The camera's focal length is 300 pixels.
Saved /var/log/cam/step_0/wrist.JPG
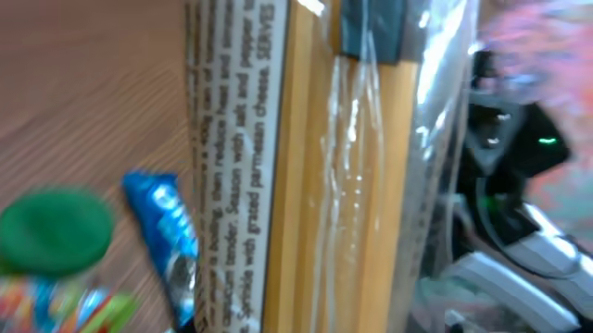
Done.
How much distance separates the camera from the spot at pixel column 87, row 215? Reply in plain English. The range from the camera to the spot at pixel column 87, row 215 is 22.0 centimetres.
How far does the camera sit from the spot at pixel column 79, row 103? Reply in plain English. Relative to the camera, the spot at pixel column 79, row 103 sits at a depth of 37.9 centimetres.
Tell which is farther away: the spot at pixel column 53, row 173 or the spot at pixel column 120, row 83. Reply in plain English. Measured from the camera, the farther of the spot at pixel column 53, row 173 and the spot at pixel column 120, row 83 is the spot at pixel column 120, row 83.
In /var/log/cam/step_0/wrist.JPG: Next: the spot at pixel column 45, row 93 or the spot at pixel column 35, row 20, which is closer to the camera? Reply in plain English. Measured from the camera, the closer of the spot at pixel column 45, row 93 and the spot at pixel column 35, row 20 is the spot at pixel column 45, row 93.
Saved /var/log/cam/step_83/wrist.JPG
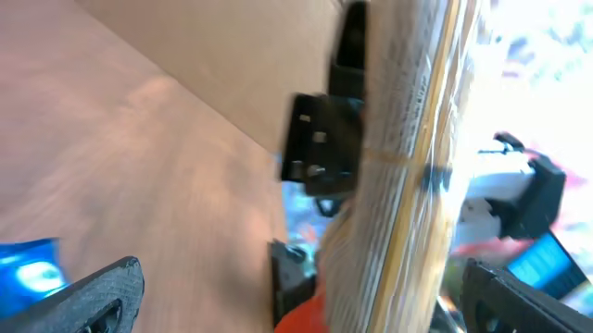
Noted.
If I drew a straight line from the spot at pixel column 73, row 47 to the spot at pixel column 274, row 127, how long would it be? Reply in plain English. A straight line from the spot at pixel column 73, row 47 to the spot at pixel column 274, row 127 would be 51.3 centimetres long.
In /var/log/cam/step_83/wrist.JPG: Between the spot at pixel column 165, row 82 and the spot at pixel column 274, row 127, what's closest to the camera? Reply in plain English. Weighing the spot at pixel column 165, row 82 against the spot at pixel column 274, row 127 for camera distance, the nearer is the spot at pixel column 165, row 82.
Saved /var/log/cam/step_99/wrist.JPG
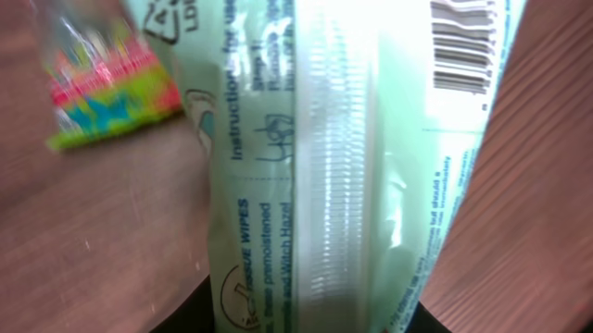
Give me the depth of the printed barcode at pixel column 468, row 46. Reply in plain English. From where the picture was taken, the printed barcode at pixel column 468, row 46 is about 5.5 centimetres away.
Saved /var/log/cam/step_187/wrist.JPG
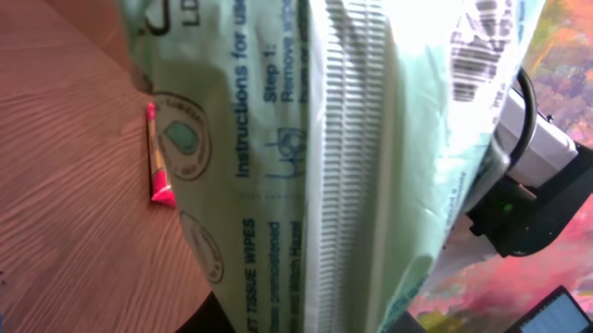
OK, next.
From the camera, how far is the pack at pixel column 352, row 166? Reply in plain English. The z-distance from the camera to the pack at pixel column 352, row 166 is 5.6 centimetres.
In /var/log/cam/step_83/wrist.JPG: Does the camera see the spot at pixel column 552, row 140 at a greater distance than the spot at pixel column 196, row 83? Yes.
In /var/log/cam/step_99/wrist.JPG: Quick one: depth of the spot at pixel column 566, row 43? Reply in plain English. The photo places the spot at pixel column 566, row 43 at a depth of 24.3 centimetres.
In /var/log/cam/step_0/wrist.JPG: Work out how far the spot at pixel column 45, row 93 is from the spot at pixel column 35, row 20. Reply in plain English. The spot at pixel column 35, row 20 lies at a distance from the spot at pixel column 45, row 93 of about 15.3 centimetres.
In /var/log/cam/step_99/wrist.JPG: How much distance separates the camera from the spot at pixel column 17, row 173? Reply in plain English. Relative to the camera, the spot at pixel column 17, row 173 sits at a depth of 15.7 centimetres.
